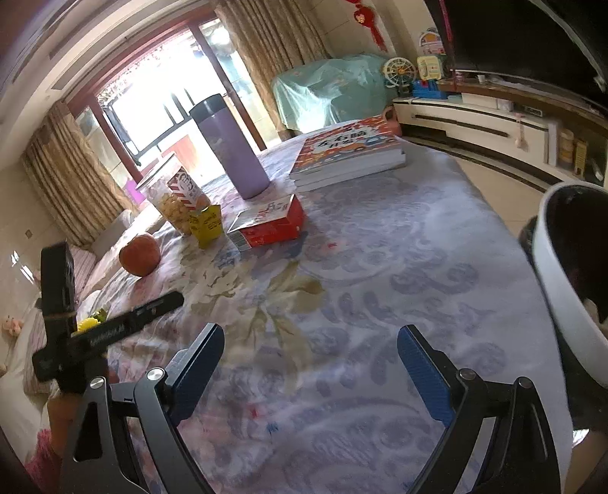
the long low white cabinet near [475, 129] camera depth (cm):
87
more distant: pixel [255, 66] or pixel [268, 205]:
pixel [255, 66]
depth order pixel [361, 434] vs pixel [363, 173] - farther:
pixel [363, 173]
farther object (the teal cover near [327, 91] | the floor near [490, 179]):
teal cover
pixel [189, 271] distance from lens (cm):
29
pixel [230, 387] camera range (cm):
15
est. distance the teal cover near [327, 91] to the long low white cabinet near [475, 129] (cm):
102
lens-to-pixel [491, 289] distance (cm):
11
